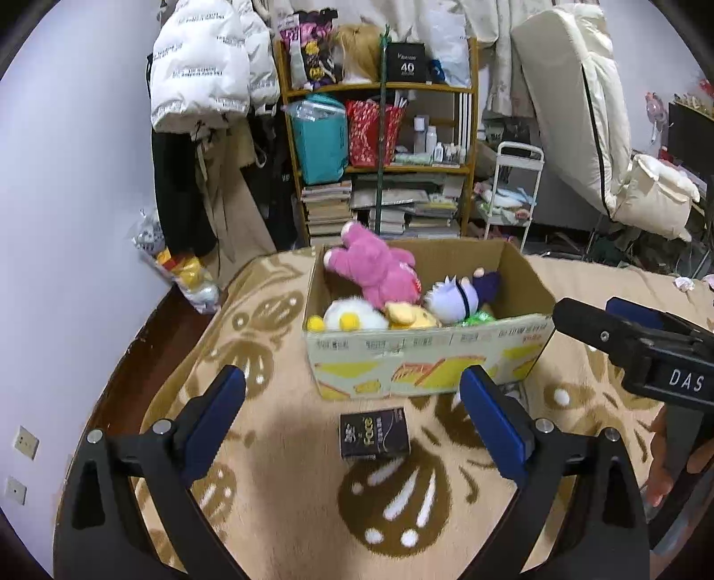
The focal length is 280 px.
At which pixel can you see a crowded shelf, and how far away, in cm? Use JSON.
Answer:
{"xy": [431, 169], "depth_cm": 92.3}

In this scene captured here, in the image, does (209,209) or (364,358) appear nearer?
(364,358)

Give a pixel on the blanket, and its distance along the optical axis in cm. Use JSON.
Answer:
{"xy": [277, 491], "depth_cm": 20.9}

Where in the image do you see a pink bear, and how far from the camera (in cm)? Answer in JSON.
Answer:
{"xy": [379, 268], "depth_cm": 28.8}

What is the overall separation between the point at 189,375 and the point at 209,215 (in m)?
0.72

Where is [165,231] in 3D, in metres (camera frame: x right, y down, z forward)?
(-0.647, -0.206, 0.777)

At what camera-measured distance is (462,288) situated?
1.005 feet

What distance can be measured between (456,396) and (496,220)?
0.82m

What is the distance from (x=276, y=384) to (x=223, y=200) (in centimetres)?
82.1

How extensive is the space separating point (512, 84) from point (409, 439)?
1.30 m

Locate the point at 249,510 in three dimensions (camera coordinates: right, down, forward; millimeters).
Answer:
(-102, 216, 191)

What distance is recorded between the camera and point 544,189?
1.14 m

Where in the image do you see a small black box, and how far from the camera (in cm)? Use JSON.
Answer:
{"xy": [374, 433], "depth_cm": 23.1}

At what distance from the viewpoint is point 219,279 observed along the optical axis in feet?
3.34

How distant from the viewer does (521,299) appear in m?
0.29

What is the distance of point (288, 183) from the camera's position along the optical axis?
103.7 centimetres

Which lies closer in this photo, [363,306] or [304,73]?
[363,306]

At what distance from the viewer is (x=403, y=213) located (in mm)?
1078

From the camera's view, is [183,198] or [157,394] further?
[183,198]

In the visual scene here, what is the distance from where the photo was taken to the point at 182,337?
98.5cm

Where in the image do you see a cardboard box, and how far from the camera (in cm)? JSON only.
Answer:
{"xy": [429, 353], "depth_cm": 22.4}

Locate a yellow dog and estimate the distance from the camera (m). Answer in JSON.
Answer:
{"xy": [411, 315], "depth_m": 0.253}

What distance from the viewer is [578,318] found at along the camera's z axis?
105mm
